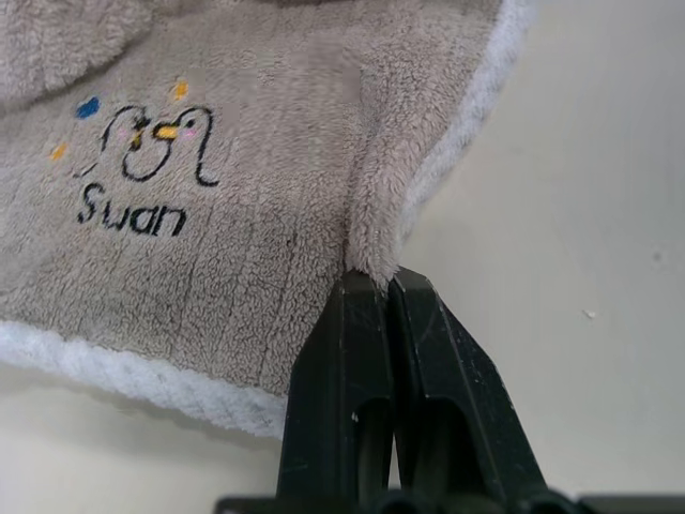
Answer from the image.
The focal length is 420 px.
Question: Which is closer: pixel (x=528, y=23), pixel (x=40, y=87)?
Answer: pixel (x=528, y=23)

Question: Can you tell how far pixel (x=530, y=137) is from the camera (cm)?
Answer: 10.7

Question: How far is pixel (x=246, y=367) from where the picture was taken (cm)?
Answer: 9.3

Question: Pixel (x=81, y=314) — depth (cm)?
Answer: 10.6

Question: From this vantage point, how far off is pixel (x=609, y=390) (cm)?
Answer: 9.6

